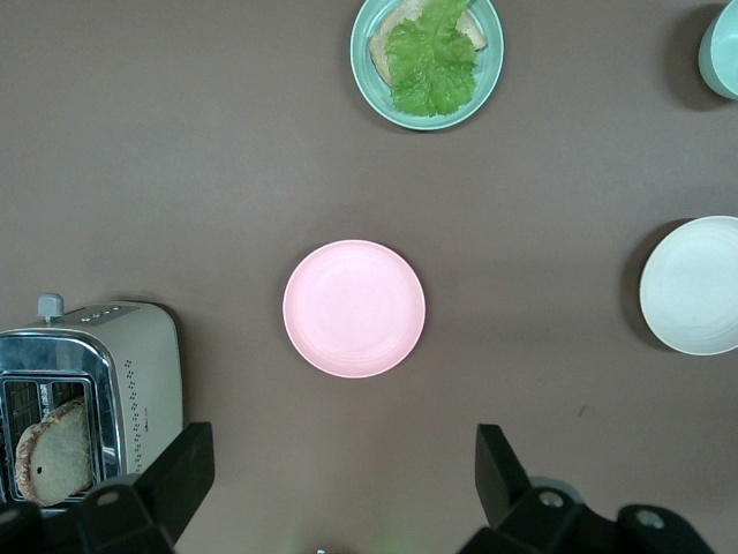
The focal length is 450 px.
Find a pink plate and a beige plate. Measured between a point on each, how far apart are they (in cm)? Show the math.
Pink plate: pixel (353, 308), depth ≈ 64.5 cm
Beige plate: pixel (693, 286), depth ≈ 62.0 cm
Difference in the image plane ≈ 47.8 cm
Depth difference = 64.5 - 62.0 = 2.5 cm
Total distance = √(difference in the image plane² + depth difference²) = √(47.8² + 2.5²) = 47.9 cm
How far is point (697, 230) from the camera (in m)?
0.604
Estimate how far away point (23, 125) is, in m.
0.605
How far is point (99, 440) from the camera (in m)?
0.503
